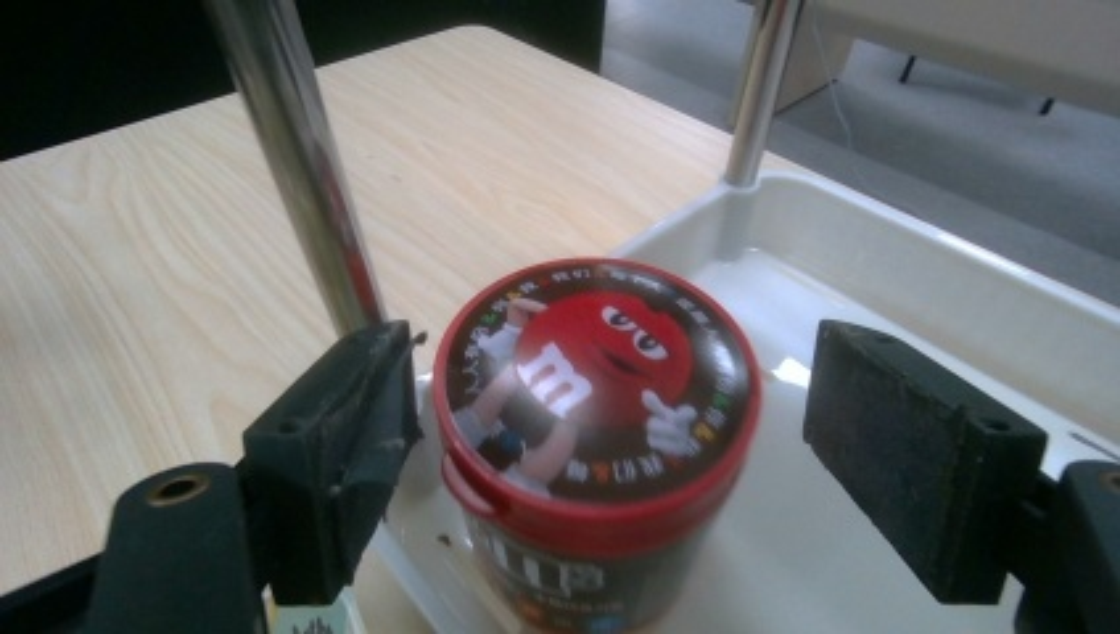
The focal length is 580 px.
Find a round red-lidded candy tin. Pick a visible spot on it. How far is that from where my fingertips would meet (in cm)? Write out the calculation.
Where the fingertips would meet: pixel (604, 350), depth ≈ 11.2 cm
Round red-lidded candy tin: pixel (595, 387), depth ≈ 9.2 cm
Forward = object depth − fingertip depth = 9.2 − 11.2 = -2.0 cm
Right of the fingertips ≈ -0.3 cm
Down from the fingertips ≈ 0.5 cm
Total distance = √(forward² + right² + down²) = √((-2.0)² + (-0.3)² + 0.5²) = 2.1 cm
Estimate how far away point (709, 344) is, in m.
0.099
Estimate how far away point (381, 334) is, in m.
0.090
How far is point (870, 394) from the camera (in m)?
0.083
